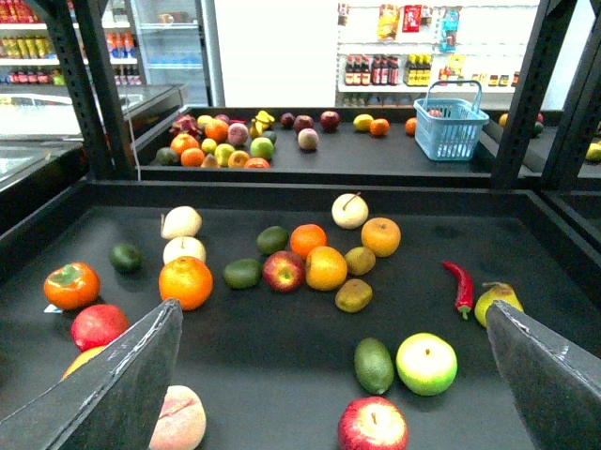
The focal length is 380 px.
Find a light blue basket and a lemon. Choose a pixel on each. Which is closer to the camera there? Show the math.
Light blue basket: pixel (447, 138), depth ≈ 132.9 cm
Lemon: pixel (501, 291), depth ≈ 61.3 cm
Depths: 61.3 < 132.9
Closer: lemon
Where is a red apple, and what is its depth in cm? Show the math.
Pixel: (372, 424)
Edge pixels: (339, 423), (406, 423)
Span in the image = 406 − 339 = 67 px
Actual span ≈ 7.7 cm
Depth = focal length × actual span / span in the image = 380 × 7.7 / 67 = 43.7 cm
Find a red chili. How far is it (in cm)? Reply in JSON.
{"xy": [464, 302], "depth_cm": 66.1}
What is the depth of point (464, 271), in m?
0.74
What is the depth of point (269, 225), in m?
0.94
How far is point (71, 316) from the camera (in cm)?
67.0
